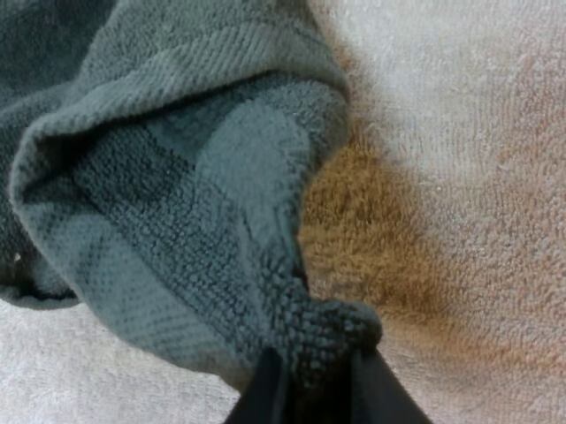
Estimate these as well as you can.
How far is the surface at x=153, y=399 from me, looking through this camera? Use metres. 0.258 metres
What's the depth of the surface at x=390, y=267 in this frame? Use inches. 9.3 inches
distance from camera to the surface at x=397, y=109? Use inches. 9.2 inches
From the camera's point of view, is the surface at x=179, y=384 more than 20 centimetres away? yes
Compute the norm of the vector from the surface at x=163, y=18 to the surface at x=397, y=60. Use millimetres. 99 millimetres
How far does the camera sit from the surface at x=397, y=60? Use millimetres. 231 millimetres
